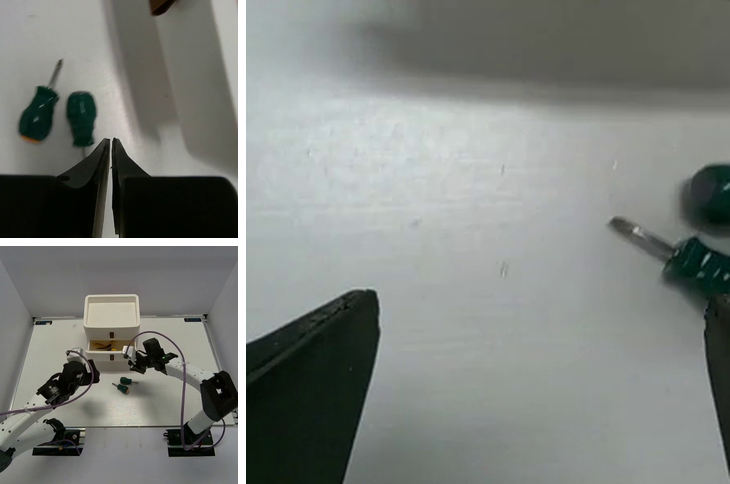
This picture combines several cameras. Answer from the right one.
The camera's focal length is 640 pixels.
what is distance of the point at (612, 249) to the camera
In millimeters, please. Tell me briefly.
It's about 336 millimetres away.
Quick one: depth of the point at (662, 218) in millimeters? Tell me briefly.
Depth: 343 millimetres.
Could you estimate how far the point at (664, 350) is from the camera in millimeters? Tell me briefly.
Looks like 338 millimetres.
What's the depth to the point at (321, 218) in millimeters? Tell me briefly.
Close to 308 millimetres.
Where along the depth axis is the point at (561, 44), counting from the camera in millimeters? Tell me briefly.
Looks like 338 millimetres.
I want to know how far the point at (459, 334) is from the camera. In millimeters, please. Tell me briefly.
It's about 317 millimetres away.
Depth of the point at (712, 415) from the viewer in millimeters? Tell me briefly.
Maybe 341 millimetres.
